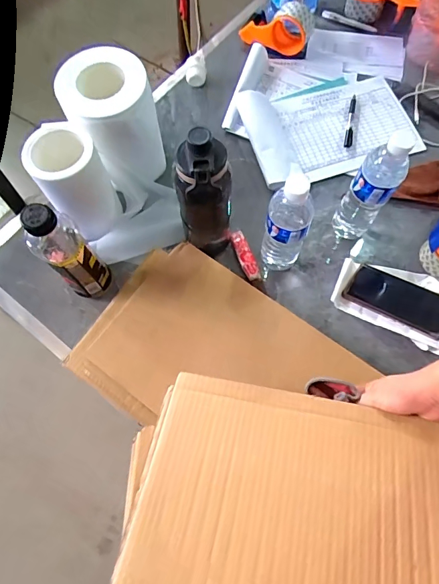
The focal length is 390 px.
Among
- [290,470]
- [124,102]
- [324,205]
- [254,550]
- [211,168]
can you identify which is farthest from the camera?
[324,205]

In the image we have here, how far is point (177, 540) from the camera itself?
1.321ft

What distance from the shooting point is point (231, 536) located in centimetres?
40.3

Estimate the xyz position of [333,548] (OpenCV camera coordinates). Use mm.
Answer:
(115, 258, 395)

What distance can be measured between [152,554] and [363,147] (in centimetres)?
75.9

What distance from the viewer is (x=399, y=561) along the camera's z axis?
38.4 centimetres

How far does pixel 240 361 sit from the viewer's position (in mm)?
615

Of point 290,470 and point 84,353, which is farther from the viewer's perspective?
point 84,353

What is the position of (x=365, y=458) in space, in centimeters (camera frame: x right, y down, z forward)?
(16.2, 18.5, 43.7)

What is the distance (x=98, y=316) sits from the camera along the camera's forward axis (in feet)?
2.191

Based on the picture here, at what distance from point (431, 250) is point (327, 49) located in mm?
552

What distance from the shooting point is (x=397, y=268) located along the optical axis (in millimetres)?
703

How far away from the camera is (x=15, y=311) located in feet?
2.254

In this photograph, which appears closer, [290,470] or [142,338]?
[290,470]

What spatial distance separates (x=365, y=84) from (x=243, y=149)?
30.7 centimetres

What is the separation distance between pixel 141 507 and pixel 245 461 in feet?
0.405

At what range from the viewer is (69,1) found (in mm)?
1479

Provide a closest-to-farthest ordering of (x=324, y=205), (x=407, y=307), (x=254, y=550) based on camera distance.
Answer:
1. (x=254, y=550)
2. (x=324, y=205)
3. (x=407, y=307)

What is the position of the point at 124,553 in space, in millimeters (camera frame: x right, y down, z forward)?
(-97, 268, 402)

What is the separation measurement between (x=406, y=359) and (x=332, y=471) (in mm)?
287

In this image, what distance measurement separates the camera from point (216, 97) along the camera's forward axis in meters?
0.882

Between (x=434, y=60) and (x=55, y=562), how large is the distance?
1423 millimetres

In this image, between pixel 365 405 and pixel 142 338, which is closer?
pixel 365 405
